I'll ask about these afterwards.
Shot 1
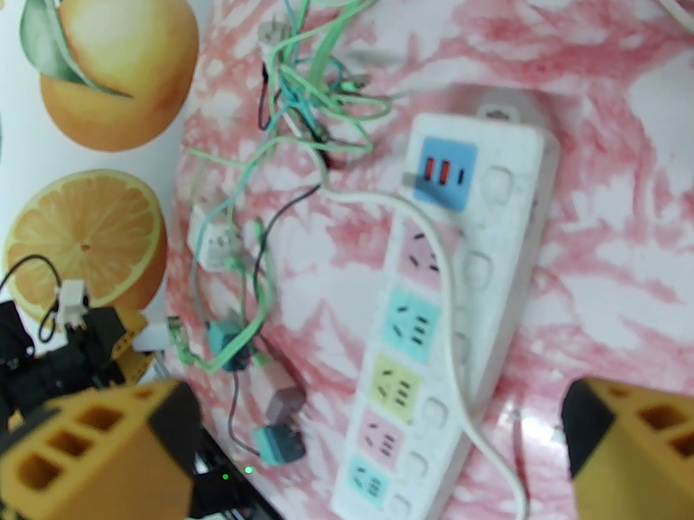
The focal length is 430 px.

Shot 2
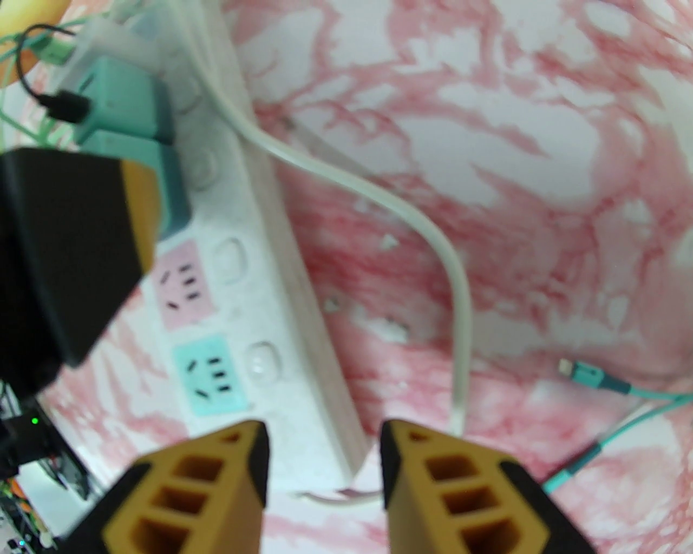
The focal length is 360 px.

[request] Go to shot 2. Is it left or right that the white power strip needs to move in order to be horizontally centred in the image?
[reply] right
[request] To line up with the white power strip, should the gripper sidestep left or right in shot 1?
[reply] right
